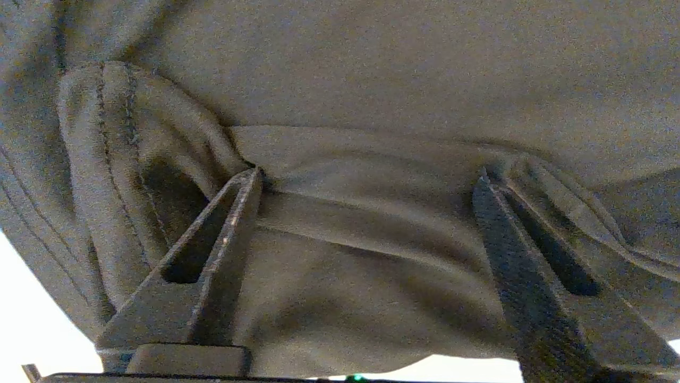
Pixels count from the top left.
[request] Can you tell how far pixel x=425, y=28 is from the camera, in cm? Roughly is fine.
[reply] 12cm
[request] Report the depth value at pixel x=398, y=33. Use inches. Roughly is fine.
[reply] 5in
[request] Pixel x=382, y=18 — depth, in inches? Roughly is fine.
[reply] 5in
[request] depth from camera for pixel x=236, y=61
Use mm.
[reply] 123mm
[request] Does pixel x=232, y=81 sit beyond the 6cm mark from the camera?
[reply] yes
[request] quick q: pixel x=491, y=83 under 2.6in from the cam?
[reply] no
